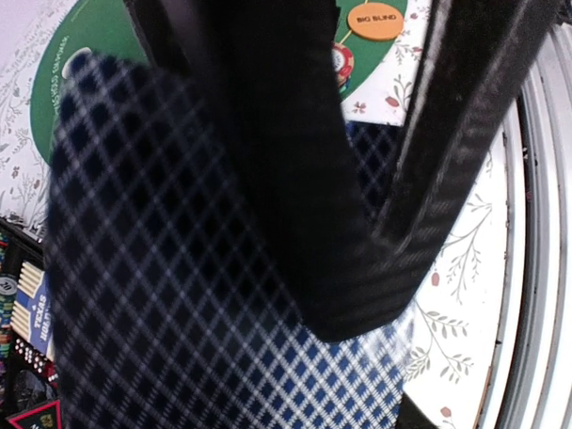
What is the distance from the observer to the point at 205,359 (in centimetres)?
4.5

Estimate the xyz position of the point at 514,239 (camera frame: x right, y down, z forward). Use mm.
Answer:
(166, 18, 193)

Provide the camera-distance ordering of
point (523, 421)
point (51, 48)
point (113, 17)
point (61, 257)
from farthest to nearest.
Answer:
point (51, 48)
point (113, 17)
point (523, 421)
point (61, 257)

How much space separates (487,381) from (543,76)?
25.1cm

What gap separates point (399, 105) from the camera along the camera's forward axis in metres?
0.214

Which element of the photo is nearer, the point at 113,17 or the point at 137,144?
the point at 137,144

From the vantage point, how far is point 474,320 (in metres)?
0.170

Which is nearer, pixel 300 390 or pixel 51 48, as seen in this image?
pixel 300 390

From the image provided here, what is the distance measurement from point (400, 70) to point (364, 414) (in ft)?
0.776

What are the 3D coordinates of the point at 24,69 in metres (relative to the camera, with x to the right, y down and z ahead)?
(-0.401, -0.223, 0.343)

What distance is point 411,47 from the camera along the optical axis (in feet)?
0.739

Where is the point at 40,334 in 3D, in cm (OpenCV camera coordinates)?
(-19.6, 9.6, 19.2)

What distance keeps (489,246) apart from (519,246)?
0.041m

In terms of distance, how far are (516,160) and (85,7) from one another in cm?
56.5

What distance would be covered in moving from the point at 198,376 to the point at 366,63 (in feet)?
0.801

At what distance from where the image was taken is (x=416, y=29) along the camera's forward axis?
22.9 cm

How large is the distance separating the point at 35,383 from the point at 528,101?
49.4cm

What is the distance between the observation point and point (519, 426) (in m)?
0.142

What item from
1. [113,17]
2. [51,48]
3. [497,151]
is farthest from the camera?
[51,48]

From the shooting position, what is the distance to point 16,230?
214 mm

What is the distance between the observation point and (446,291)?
17.8 cm

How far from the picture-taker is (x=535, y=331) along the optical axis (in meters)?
0.160

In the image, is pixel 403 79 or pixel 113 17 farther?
pixel 113 17
